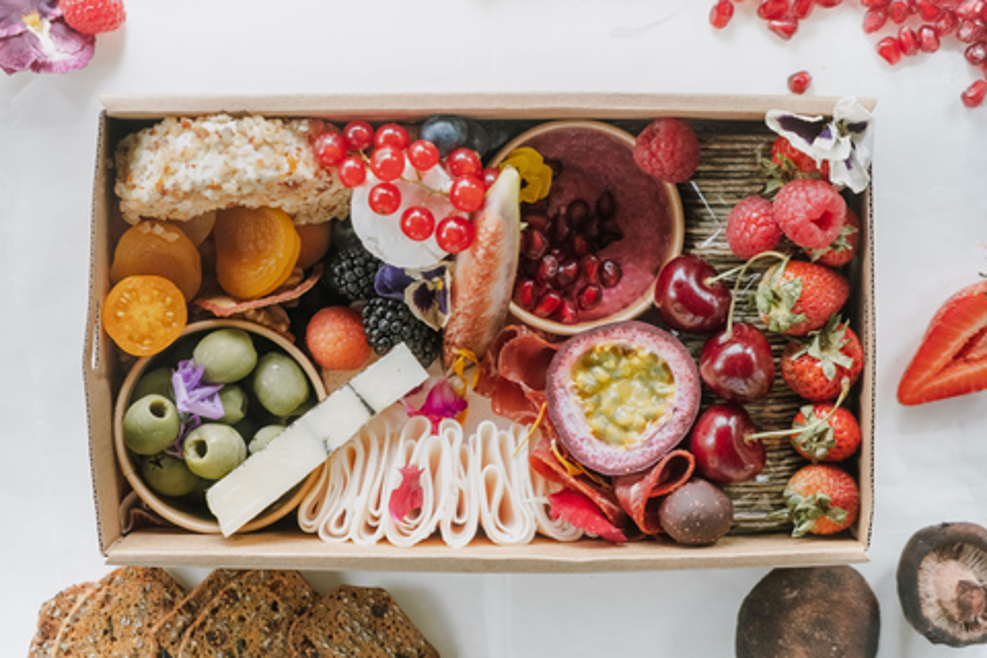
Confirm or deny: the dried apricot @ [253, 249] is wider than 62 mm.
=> no
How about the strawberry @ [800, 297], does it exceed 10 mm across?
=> yes
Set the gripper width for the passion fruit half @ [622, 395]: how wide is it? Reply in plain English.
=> 53 mm, roughly.
